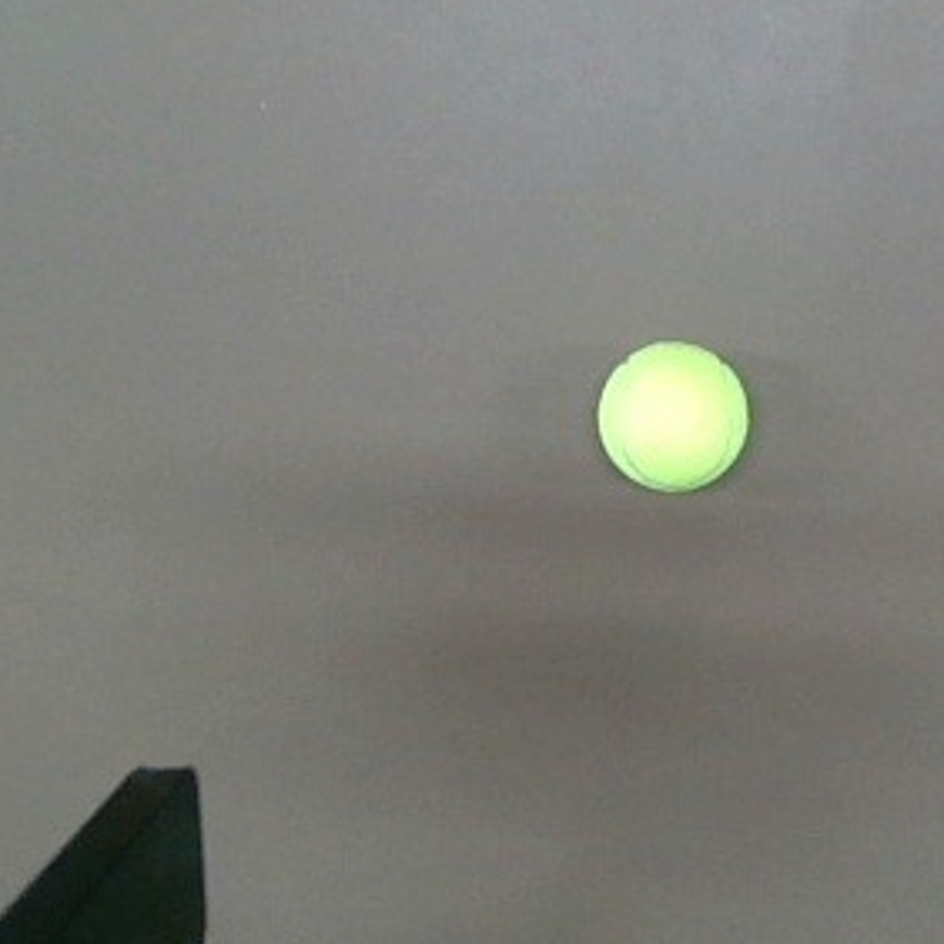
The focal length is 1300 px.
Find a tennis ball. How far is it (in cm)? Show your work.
Position in the image: (671, 403)
Opposite edges: (597, 416), (748, 416)
Apparent size = 748 - 597 = 151 px
True size ≈ 6.6 cm
Depth = focal length · true size / apparent size = 1300 · 6.6 / 151 = 56.8 cm
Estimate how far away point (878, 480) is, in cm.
61.2
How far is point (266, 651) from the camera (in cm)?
62.2
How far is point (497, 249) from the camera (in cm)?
60.7
